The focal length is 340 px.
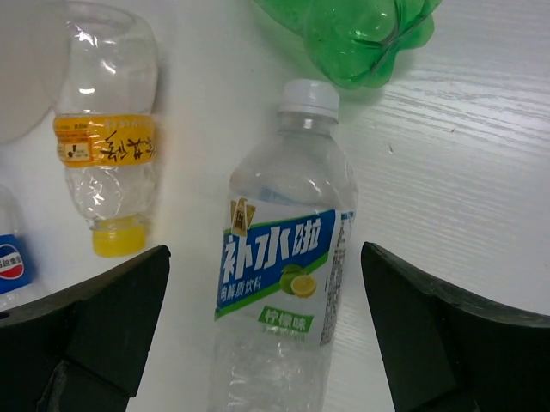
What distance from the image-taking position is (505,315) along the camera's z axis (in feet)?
0.234

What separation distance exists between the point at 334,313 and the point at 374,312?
0.141 feet

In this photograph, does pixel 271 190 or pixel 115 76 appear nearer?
pixel 271 190

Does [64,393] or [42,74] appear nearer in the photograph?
[64,393]

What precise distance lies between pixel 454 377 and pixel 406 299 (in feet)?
0.090

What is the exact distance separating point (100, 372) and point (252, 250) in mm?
82

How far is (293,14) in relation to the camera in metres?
0.165

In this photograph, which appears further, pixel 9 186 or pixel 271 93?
pixel 9 186

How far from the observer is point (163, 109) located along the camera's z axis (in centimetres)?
22.9

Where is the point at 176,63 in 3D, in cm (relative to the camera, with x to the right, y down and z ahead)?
(-6.6, -9.6, 22.4)

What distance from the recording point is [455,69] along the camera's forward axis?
0.189 meters

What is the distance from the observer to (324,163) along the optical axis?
16.1 cm

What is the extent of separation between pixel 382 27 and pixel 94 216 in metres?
0.190

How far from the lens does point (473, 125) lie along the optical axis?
191mm

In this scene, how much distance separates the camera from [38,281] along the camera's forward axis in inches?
10.46

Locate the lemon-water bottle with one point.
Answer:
(284,275)

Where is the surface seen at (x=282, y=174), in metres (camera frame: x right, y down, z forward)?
(0.003, -0.016, 0.158)

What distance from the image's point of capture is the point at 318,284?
0.159 metres
